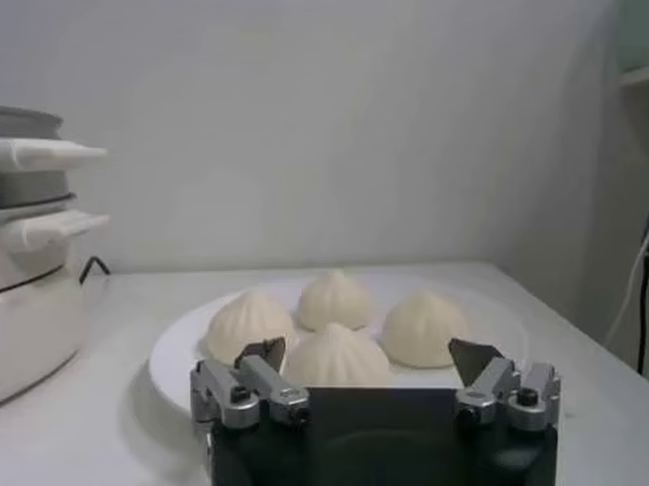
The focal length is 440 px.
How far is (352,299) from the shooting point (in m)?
0.430

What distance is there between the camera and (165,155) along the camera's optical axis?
668 mm

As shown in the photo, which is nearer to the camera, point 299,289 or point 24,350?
point 24,350

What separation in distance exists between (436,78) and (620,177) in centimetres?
34.0

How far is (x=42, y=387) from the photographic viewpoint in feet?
1.240

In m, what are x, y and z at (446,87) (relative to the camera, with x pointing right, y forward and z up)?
(0.181, 0.641, 0.230)

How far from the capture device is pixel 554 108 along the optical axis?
0.649 m

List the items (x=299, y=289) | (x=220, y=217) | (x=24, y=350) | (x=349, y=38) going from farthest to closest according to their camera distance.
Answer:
1. (x=220, y=217)
2. (x=349, y=38)
3. (x=299, y=289)
4. (x=24, y=350)

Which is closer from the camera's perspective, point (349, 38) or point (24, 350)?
point (24, 350)

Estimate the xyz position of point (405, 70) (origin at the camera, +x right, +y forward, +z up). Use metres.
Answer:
(0.118, 0.635, 0.252)

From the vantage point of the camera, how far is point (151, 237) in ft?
2.314

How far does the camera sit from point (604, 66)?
25.06 inches

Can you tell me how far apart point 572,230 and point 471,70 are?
0.306 meters

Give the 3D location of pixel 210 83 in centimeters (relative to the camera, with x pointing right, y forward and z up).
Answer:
(-16.2, 63.9, 22.8)

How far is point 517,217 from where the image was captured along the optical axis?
0.687m

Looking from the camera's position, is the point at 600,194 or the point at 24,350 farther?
the point at 600,194

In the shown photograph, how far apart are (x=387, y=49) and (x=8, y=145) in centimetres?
48.9

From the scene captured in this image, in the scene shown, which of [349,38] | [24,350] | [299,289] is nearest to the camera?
[24,350]

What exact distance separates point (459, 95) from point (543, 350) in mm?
414

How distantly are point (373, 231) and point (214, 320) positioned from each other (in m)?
0.365

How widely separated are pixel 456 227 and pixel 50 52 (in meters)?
0.641

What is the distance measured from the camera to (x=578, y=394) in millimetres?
308

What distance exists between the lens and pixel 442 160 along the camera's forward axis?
2.186ft
